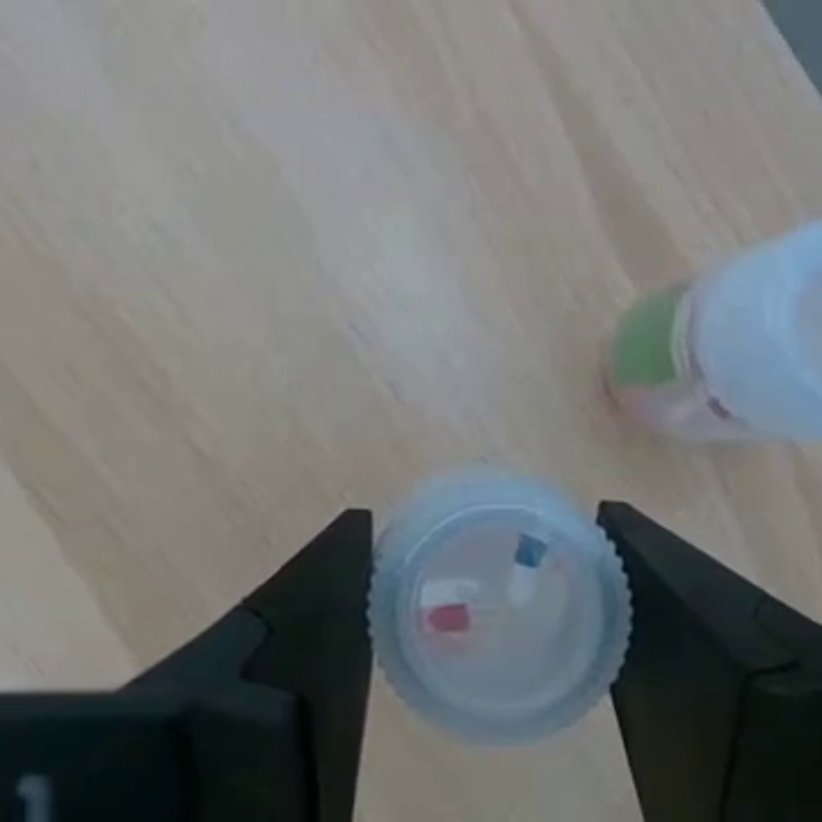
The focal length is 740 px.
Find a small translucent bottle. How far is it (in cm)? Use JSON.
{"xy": [798, 345], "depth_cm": 10.3}
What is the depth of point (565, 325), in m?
0.161
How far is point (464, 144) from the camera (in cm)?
16.2
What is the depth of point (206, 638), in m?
0.066
